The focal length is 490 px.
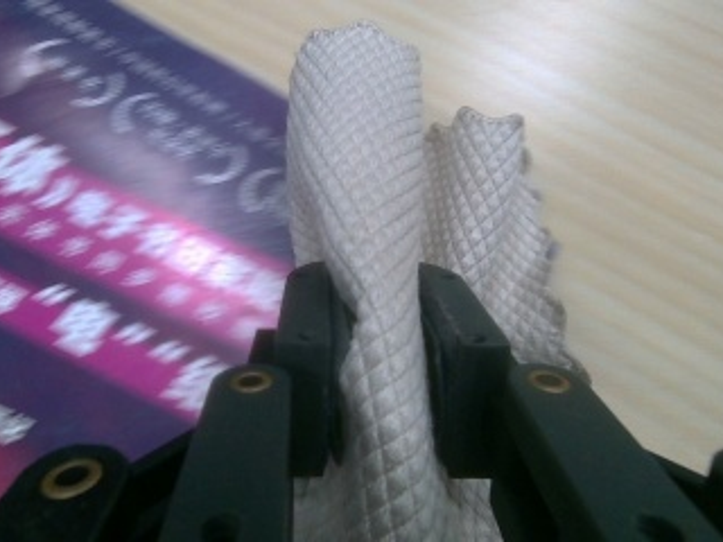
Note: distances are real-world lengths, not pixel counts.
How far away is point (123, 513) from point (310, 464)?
1.04 inches

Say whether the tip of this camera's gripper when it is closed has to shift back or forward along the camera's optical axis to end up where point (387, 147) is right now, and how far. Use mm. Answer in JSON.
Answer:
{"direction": "back", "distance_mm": 25}

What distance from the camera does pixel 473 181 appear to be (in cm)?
10.2

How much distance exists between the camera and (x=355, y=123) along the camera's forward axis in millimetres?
87

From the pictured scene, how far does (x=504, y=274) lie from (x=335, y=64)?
5.4cm

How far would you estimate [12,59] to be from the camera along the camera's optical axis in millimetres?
140

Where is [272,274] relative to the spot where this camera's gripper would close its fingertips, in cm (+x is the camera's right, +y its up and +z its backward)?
(-2.3, 0.6, -0.9)

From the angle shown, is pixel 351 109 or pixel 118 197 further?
pixel 118 197

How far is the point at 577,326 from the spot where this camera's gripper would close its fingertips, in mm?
60

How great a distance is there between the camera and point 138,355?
0.108 metres

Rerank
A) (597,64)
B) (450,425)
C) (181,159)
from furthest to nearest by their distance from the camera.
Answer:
(597,64) → (181,159) → (450,425)

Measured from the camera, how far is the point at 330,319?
75 millimetres

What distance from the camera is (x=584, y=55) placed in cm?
17.6

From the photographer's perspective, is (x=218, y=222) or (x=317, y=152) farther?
(x=218, y=222)

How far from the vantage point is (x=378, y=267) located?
0.262 ft

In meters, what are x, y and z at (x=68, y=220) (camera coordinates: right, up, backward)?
(-0.075, 0.013, -0.120)

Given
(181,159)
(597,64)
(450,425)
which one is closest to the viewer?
(450,425)

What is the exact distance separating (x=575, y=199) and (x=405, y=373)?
0.333ft

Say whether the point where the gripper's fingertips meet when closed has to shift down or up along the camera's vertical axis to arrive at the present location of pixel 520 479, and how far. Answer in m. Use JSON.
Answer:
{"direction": "down", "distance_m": 0.020}

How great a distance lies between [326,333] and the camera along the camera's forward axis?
7.0 centimetres

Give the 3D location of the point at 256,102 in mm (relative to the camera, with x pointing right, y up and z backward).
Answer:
(-31, 50, -145)

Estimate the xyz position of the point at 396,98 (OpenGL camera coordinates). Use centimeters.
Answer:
(0.6, 3.2, -9.2)

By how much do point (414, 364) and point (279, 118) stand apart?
0.313 ft

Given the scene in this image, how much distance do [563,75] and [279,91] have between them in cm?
9.7

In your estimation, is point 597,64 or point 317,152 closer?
point 317,152

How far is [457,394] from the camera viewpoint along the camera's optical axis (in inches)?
2.77

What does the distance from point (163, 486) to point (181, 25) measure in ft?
0.509
